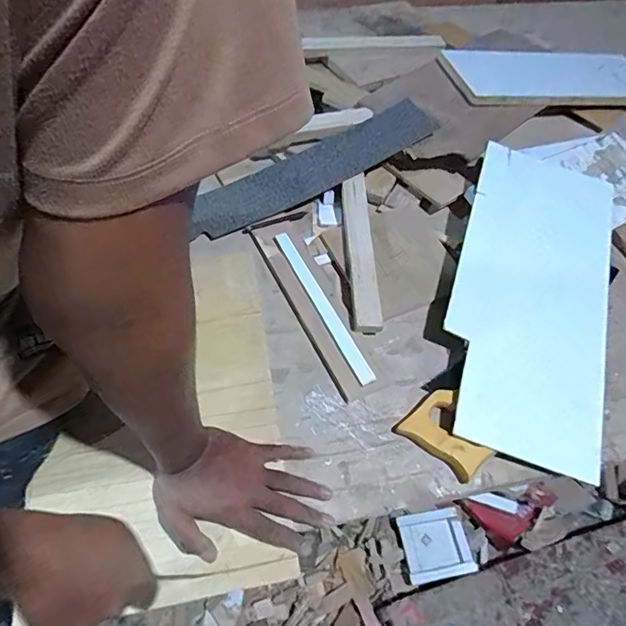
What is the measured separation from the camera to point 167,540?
48.8 cm

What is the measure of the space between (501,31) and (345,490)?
3.607ft

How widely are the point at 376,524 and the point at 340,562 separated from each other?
0.11 metres

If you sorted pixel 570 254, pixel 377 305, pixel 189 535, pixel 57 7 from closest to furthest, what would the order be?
pixel 57 7
pixel 189 535
pixel 377 305
pixel 570 254

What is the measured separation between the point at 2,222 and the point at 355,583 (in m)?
1.05

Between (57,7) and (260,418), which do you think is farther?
(260,418)

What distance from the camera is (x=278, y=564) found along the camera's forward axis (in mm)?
478

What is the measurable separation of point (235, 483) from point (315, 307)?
0.813ft

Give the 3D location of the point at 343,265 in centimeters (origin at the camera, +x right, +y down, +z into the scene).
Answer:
(4.3, -6.7, 68.0)

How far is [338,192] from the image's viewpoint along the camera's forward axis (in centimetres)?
74.8

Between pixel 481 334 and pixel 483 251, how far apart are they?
12.8 centimetres

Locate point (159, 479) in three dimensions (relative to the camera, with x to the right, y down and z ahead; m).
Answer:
(-0.157, 0.170, 0.492)

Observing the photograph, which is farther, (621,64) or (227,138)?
(621,64)

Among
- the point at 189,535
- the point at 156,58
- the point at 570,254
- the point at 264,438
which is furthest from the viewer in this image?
the point at 570,254

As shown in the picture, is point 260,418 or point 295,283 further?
point 295,283

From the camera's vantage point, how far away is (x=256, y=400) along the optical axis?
569 mm

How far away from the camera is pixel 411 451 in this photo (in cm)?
55.3

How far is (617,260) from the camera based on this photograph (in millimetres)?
710

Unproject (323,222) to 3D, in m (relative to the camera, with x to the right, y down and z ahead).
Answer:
(0.016, -0.139, 0.743)

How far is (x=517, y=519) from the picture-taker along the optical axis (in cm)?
108.2

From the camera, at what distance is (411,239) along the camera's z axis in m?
0.72

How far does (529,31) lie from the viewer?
1085mm

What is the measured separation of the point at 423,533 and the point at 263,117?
1063mm
